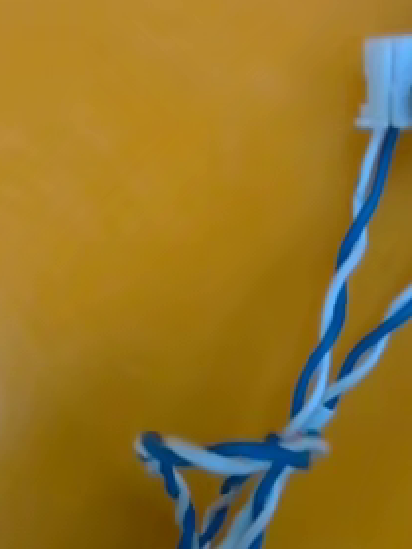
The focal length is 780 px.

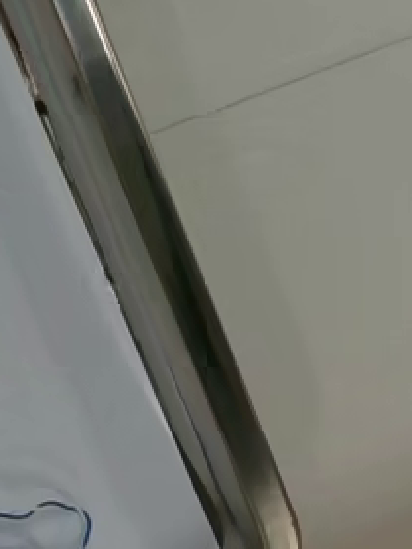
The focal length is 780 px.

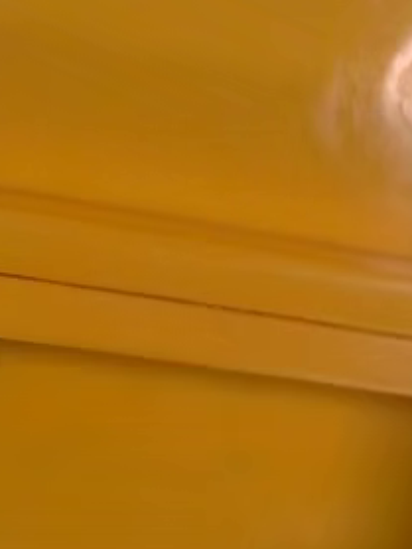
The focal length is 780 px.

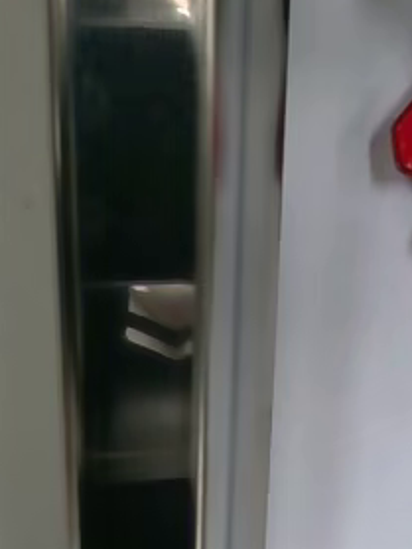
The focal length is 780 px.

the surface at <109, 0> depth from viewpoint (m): 0.067
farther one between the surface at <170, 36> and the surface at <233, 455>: surface at <233, 455>
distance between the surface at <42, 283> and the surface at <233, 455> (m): 0.032
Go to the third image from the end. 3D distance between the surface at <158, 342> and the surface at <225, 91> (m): 0.082
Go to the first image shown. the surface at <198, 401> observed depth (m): 0.090
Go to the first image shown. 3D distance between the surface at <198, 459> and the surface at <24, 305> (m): 0.027
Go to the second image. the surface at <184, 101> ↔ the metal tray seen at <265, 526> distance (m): 0.133
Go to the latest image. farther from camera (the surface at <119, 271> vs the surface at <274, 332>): surface at <274, 332>
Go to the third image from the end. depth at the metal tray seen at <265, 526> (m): 0.226
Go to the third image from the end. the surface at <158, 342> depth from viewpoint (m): 0.246
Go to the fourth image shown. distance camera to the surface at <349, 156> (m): 0.090
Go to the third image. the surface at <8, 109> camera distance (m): 0.244
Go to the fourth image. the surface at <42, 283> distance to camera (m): 0.092
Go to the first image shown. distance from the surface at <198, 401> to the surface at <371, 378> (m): 0.020
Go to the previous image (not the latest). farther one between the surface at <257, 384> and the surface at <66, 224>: surface at <257, 384>
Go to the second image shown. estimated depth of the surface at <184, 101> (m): 0.252
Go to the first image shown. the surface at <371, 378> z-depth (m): 0.090
